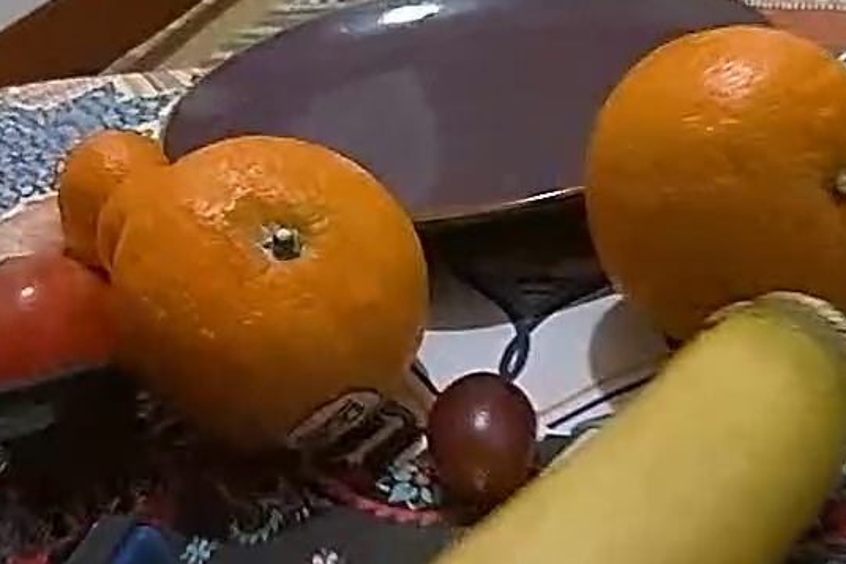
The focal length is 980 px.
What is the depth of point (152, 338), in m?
0.168
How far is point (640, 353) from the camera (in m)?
0.210
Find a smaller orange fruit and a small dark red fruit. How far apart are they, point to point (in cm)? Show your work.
Smaller orange fruit: pixel (95, 171), depth ~ 23.0 cm
Small dark red fruit: pixel (482, 435), depth ~ 17.1 cm
Offset in the image plane ~ 11.6 cm
Depth offset = 23.0 - 17.1 = 5.9 cm
Straight-line distance = sqrt(offset in the image plane**2 + depth offset**2) = sqrt(11.6**2 + 5.9**2) = 13.0 cm
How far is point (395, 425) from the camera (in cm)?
19.7
